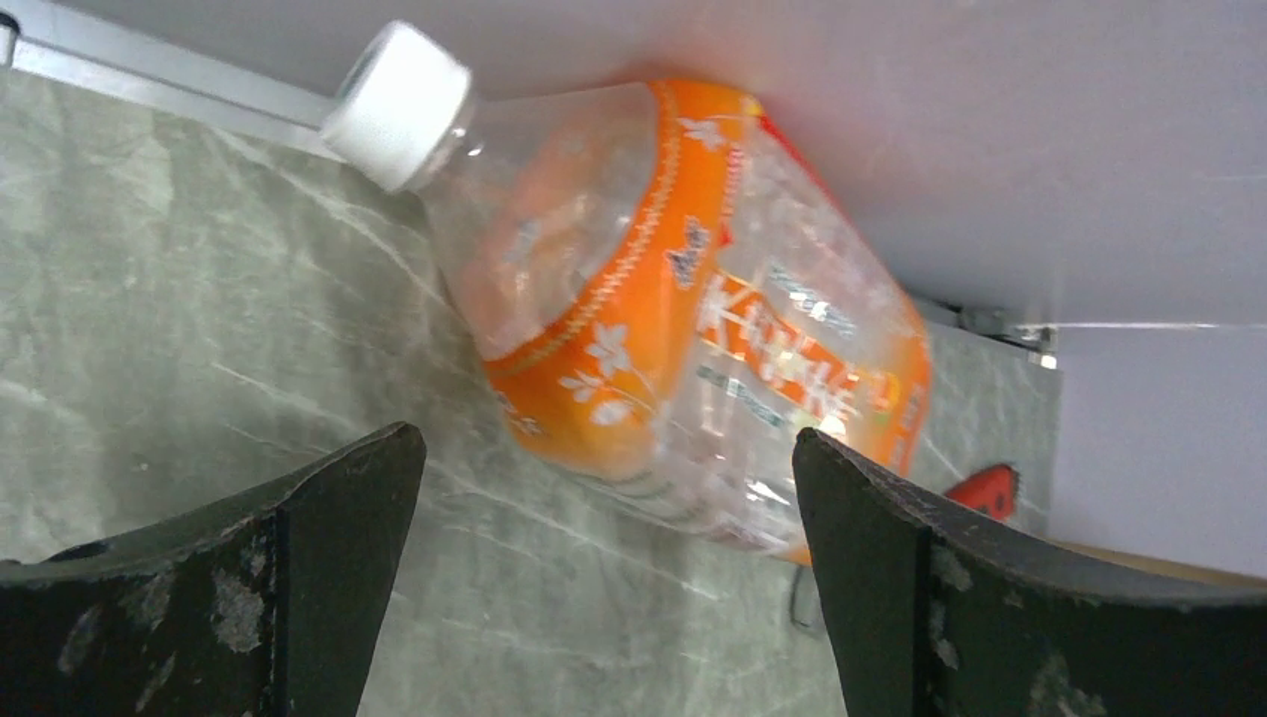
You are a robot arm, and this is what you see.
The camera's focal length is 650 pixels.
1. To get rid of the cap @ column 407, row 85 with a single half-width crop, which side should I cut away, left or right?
left
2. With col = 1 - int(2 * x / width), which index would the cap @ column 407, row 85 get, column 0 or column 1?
column 1
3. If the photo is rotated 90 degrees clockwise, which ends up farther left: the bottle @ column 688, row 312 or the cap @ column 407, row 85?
the bottle
